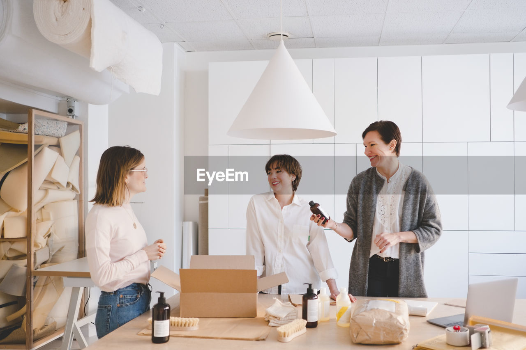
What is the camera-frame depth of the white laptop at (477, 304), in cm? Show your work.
Edges: (427, 320), (513, 313)
True size across the view ≈ 30.4 cm
Apparent size = √((513 − 427)² + (320 − 313)²) = 86 px
Focal length ≈ 440 px
Depth = focal length × true size / apparent size = 440 × 30.4 / 86 = 155.5 cm
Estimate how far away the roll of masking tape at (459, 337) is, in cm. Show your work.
Edges: (445, 336), (469, 336)
True size across the view ≈ 7.6 cm
Apparent size = 469 − 445 = 24 px
Depth = focal length × true size / apparent size = 440 × 7.6 / 24 = 139.3 cm
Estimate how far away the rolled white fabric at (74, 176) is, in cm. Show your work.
Edges: (76, 155), (76, 192)
True size across the view ≈ 29.5 cm
Apparent size = 192 − 155 = 37 px
Depth = focal length × true size / apparent size = 440 × 29.5 / 37 = 350.8 cm
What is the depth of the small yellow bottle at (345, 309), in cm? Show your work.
Edges: (344, 287), (344, 327)
True size across the view ≈ 15.1 cm
Apparent size = 327 − 287 = 40 px
Depth = focal length × true size / apparent size = 440 × 15.1 / 40 = 166.1 cm
